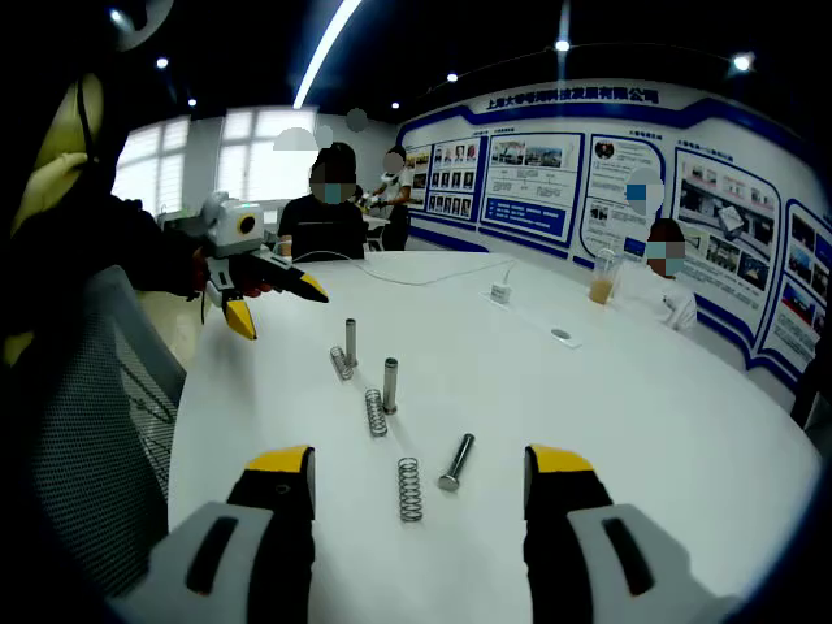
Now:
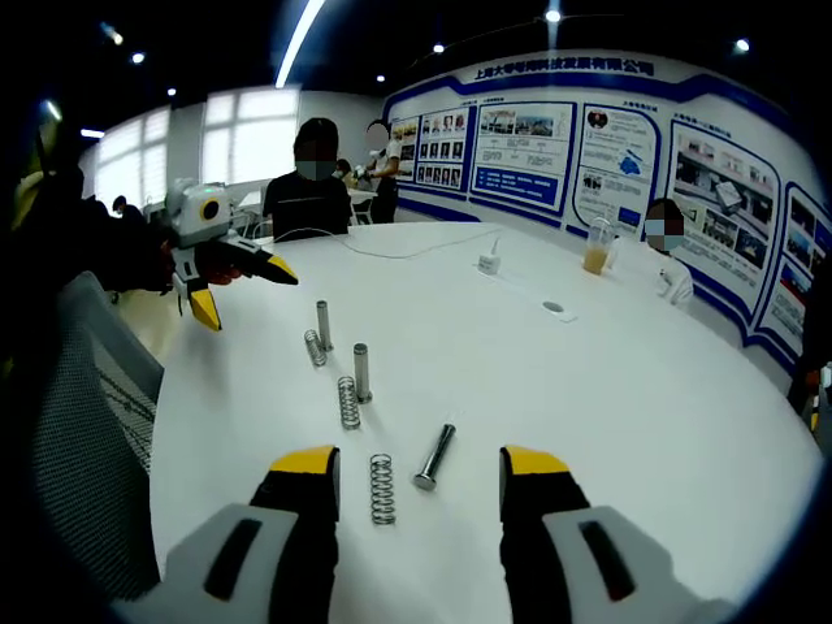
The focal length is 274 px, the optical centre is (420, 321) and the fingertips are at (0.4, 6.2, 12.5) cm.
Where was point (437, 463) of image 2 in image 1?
[459, 467]
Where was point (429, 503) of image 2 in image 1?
[451, 504]
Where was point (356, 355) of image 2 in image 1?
[387, 369]
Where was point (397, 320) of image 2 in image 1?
[417, 342]
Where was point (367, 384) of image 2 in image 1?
[393, 396]
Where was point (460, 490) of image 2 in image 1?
[481, 493]
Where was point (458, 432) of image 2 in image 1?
[476, 441]
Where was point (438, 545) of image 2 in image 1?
[461, 541]
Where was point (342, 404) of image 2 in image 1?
[369, 414]
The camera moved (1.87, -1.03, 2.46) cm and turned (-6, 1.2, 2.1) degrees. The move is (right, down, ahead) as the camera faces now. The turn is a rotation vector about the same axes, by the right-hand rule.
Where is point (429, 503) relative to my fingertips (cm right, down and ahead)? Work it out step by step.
Same point in image 1: (451, 504)
Lens distortion: large, but it has little effect on this depth
Without the rotation = (451, 504) rotated by (6, -1.2, -2.1) degrees = (449, 464)
Parallax in y = 464 - 503 = -39 px
Pixels from centre = 464 - 321 = 143 px
Depth = (focal length * move down - pixels from centre * move ahead) / parallax = (274 * (-1.03) - 143 * 2.46) / (-39) = (-282.22 - 351.78) / (-39) = -634 / (-39) = 16.3 cm
Right of the camera ~ 0.6 cm
Down from the camera ~ 12.9 cm
From the fingertips = (right, down, depth) - fingertips = (0.6, 12.9, 16.3) - (0.4, 6.2, 12.5) = (0.2, 6.7, 3.8) cm
Between the fingers? no
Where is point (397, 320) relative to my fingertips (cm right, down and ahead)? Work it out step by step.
Same point in image 1: (417, 342)
Lens distortion: too large to triangulate
Estimated depth ~ 36.8 cm
Right of the camera = (x - centre x) * depth / focal length = (397 - 420) * 36.8 / 274 = -3.1 cm
Down from the camera = (y - centre y) * depth / focal length = (320 - 321) * 36.8 / 274 = -0.1 cm
From the fingertips = (right, down, depth) - fingertips = (-3.1, -0.1, 36.8) - (0.4, 6.2, 12.5) = (-3.5, -6.3, 24.3) cm
Between the fingers? no
